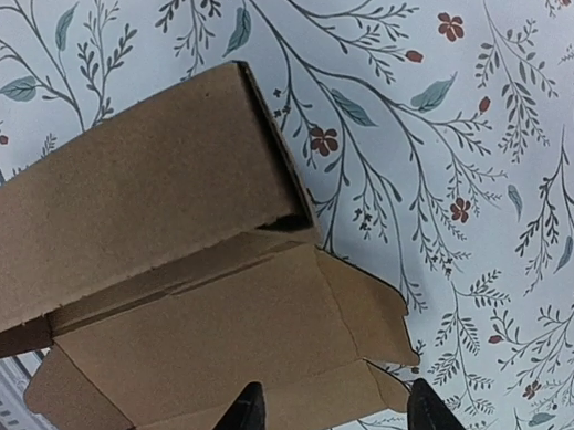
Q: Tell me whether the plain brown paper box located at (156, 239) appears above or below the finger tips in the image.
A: Above.
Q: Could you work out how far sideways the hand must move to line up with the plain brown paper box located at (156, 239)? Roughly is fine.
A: Left by 2 inches.
